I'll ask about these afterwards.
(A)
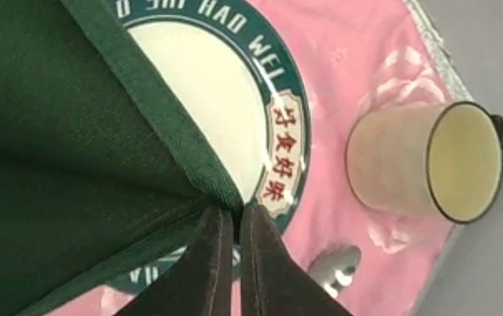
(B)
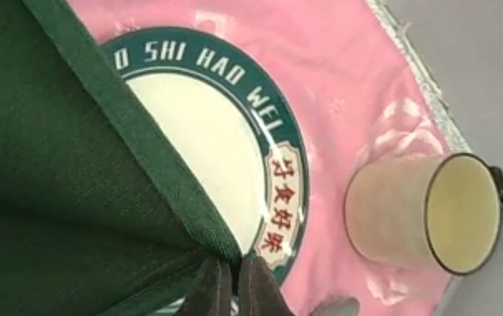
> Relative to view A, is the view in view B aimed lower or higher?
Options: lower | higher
higher
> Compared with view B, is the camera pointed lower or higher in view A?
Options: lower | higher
lower
